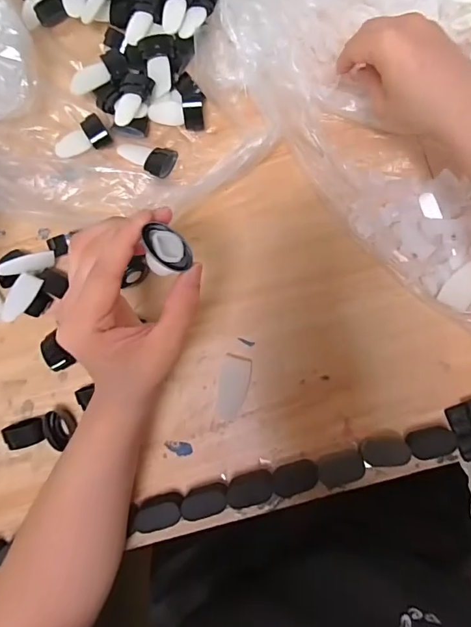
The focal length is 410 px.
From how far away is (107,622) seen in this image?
504mm

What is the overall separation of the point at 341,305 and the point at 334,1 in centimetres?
29.3

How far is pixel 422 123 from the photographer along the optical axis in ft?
0.871

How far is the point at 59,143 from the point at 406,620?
441 millimetres

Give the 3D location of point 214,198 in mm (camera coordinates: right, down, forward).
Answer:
(-19, -109, 375)

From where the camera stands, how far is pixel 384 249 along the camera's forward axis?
349mm

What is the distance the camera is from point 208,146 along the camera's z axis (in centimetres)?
37.7

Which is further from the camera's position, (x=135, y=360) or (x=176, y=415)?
(x=176, y=415)

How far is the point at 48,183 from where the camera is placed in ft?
1.237

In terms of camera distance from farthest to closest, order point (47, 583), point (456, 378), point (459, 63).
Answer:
point (456, 378), point (47, 583), point (459, 63)

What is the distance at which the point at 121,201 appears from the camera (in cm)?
37.8

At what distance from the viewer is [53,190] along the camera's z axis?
0.379 meters

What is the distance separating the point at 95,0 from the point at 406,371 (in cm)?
45.3

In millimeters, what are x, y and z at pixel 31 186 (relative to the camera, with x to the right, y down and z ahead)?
(-184, -118, 374)

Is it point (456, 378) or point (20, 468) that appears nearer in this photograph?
point (456, 378)

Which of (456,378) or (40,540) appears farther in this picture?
(456,378)

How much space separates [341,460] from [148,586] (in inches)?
11.55

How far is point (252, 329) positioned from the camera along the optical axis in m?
0.369

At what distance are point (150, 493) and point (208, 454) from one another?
0.058 m

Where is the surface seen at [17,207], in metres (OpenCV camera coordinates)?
(-0.198, -0.099, 0.379)

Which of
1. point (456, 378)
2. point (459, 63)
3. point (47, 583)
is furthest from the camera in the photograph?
point (456, 378)

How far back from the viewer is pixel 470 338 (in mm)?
344

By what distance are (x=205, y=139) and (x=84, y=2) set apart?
18.7 cm
